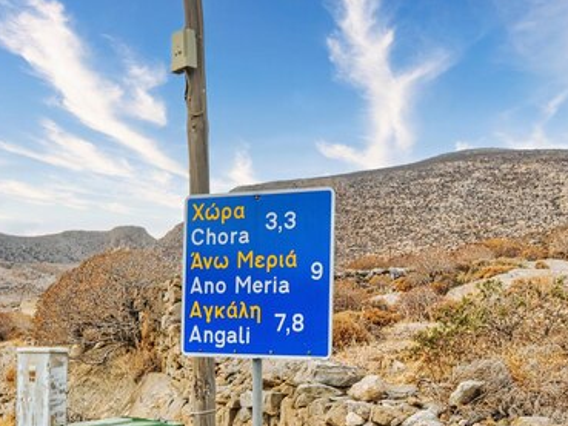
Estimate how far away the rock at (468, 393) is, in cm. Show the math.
Edge pixels: (449, 405), (481, 381)
Actual size ≈ 25.6 cm
Size in the image = √((481 − 449)² + (405 − 381)²) = 40 px
Focal length ≈ 600 px
Depth = focal length × actual size ÷ size in the image = 600 × 25.6 ÷ 40 = 384.0 cm
